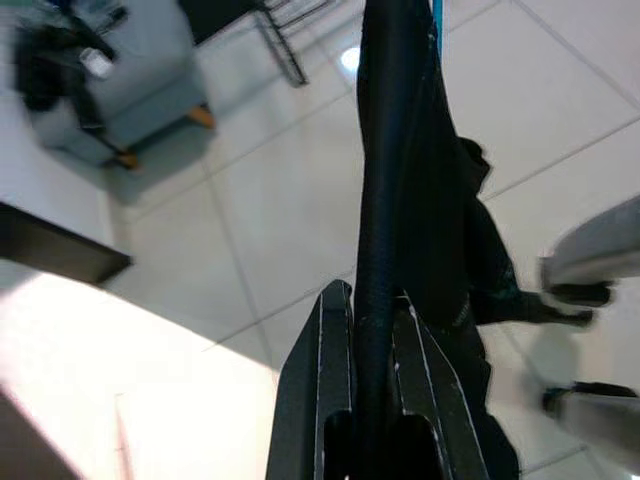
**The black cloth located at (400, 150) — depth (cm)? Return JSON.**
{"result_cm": 9.2}

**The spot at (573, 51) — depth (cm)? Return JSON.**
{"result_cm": 107.0}

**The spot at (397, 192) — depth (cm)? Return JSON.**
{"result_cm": 8.8}

